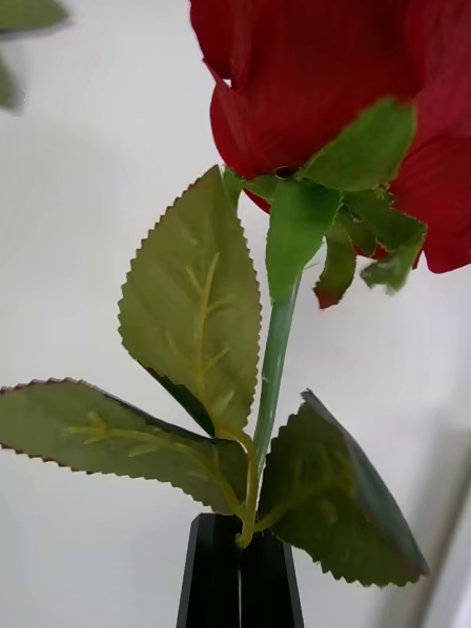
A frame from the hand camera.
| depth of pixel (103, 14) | 210 mm |
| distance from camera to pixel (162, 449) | 91 mm |
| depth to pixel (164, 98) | 222 mm |
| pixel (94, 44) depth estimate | 210 mm |
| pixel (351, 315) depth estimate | 267 mm |
